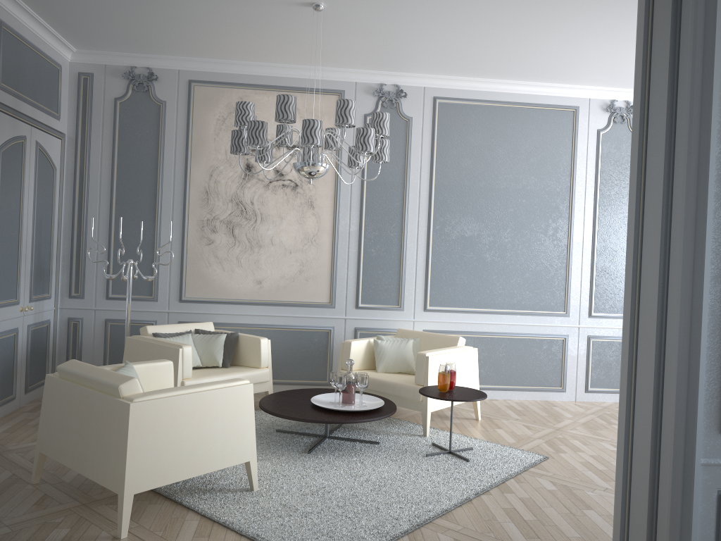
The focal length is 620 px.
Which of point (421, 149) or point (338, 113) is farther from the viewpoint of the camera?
point (421, 149)

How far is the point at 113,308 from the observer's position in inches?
202

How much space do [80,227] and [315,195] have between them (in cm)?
193

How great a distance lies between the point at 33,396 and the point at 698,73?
15.6 ft

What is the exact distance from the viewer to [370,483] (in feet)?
10.7

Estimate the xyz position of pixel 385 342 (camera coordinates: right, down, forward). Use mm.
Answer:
(191, 634, 4763)

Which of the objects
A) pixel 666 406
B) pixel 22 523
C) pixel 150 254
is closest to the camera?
pixel 666 406

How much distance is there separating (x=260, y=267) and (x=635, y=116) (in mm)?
3681

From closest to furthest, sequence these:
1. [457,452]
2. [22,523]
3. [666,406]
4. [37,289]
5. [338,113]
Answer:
[666,406] → [22,523] → [338,113] → [457,452] → [37,289]

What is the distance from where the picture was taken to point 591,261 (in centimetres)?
549

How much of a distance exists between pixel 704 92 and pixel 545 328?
12.9 feet

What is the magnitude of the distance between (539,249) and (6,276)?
4135mm

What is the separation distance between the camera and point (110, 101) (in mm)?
5113

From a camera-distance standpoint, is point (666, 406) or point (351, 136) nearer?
point (666, 406)

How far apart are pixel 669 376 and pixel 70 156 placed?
4778mm

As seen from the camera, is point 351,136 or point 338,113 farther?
point 351,136

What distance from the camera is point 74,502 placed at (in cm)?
287

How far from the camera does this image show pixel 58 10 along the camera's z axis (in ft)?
13.7

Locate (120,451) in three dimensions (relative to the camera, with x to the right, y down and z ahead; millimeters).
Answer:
(-995, 795, 2591)

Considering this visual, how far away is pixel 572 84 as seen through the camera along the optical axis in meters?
5.37

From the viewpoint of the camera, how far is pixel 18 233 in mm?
4331

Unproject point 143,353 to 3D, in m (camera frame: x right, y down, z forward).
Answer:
(-1.50, 0.65, 4.31)

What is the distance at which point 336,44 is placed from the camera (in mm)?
4618
